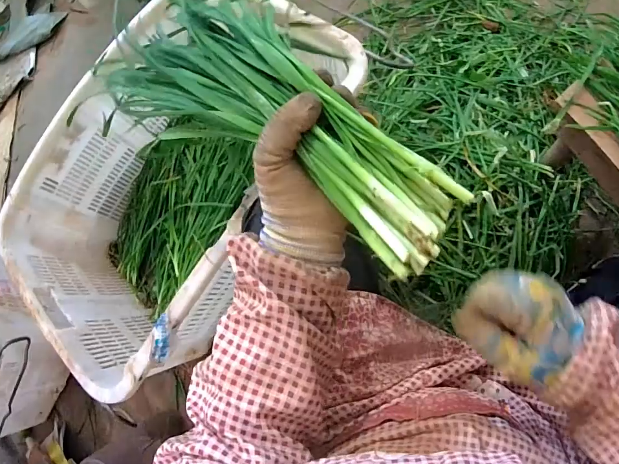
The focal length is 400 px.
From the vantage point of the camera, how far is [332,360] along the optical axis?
1.056 feet

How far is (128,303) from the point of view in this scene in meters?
0.841

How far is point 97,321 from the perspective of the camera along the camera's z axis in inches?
27.44

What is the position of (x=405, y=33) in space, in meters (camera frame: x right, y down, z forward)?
(0.233, -0.509, 0.903)

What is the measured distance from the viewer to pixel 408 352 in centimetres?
44.4

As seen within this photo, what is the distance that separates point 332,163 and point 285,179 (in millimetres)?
36

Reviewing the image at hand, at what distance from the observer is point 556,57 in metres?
0.773

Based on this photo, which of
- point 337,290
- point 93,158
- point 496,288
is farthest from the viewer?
point 93,158

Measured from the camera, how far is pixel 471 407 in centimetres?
32.0

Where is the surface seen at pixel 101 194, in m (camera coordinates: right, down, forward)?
(-0.505, -0.088, 0.863)

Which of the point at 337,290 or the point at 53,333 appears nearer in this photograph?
the point at 337,290

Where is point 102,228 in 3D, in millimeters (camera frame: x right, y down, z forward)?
(-525, -8, 902)

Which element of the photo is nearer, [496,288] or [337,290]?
[496,288]

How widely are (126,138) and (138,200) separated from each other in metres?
0.168

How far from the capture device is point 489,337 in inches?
9.47

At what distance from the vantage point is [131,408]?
902mm

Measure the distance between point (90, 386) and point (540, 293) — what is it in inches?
24.55

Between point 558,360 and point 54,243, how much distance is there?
92.7 centimetres

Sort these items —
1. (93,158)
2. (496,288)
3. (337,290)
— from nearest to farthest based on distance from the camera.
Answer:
1. (496,288)
2. (337,290)
3. (93,158)

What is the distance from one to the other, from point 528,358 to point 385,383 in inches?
7.09

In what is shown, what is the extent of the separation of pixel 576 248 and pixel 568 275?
0.063 metres

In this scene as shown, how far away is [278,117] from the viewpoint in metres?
0.261
